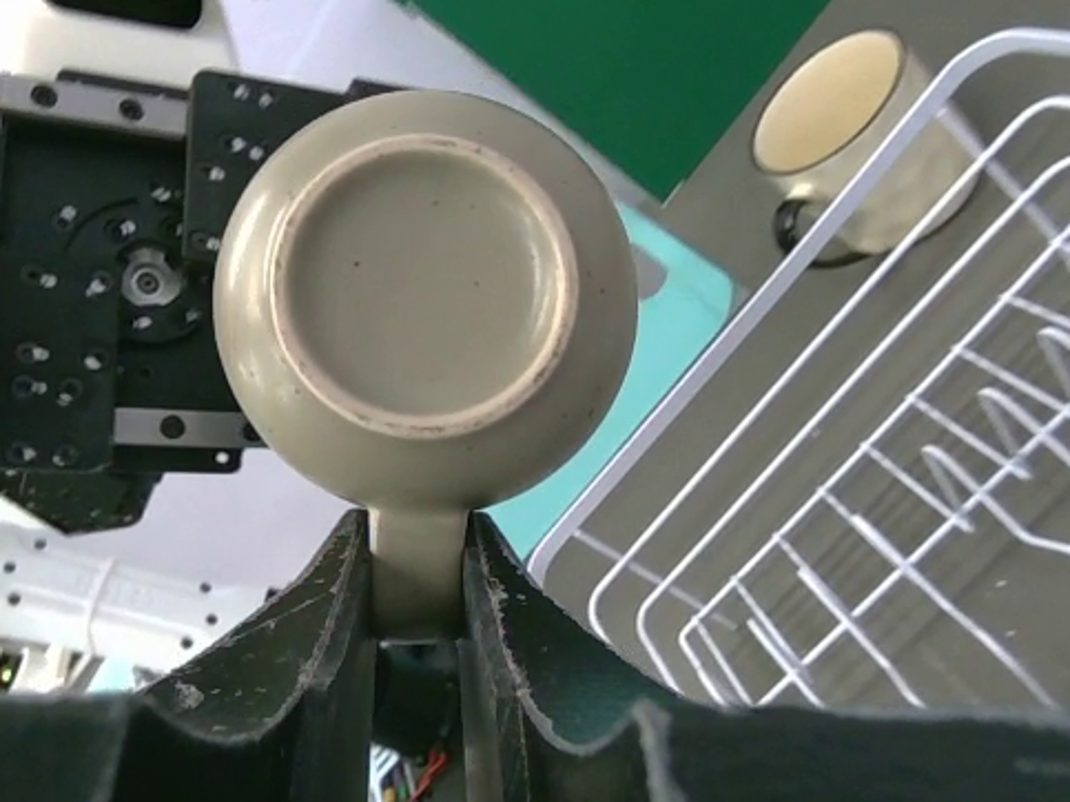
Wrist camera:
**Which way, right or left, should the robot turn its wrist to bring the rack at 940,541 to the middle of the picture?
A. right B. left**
A. right

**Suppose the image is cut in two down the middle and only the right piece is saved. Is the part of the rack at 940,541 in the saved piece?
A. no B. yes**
B. yes

